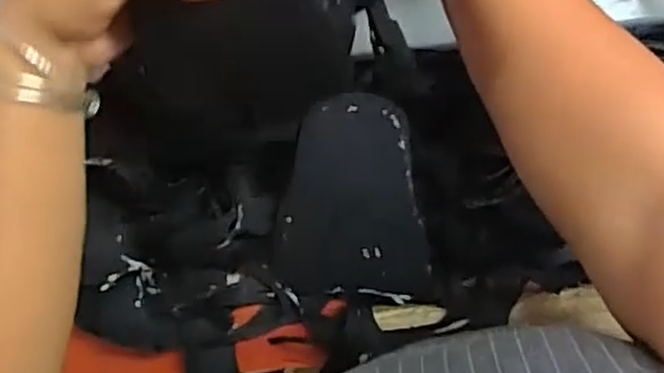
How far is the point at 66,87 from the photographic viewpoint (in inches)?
15.07

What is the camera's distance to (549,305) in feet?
1.54

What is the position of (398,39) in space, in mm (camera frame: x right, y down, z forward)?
(41, -92, 449)

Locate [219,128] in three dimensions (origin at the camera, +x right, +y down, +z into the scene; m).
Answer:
(-0.077, -0.040, 0.498)

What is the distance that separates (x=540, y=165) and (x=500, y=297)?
12.3 cm

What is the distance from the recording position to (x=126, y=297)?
0.51 metres

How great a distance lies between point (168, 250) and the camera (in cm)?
51.8

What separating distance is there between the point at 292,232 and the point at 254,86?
0.10 metres

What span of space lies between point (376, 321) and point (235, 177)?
14.1cm

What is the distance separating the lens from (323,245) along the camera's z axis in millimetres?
498

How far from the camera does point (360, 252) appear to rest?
19.38 inches

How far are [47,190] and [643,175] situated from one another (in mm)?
299

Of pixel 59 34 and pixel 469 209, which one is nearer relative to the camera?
pixel 59 34

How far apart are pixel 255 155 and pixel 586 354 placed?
281 mm

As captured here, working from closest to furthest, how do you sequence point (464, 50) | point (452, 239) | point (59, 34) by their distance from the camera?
point (59, 34), point (464, 50), point (452, 239)

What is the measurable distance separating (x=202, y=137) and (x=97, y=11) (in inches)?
6.28

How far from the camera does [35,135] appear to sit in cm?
37.3

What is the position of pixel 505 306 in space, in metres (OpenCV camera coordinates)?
(0.115, 0.079, 0.467)

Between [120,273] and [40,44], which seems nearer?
[40,44]

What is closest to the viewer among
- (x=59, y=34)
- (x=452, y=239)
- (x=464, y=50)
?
(x=59, y=34)

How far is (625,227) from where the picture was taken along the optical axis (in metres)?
0.34

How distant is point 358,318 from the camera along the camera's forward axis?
1.581 ft
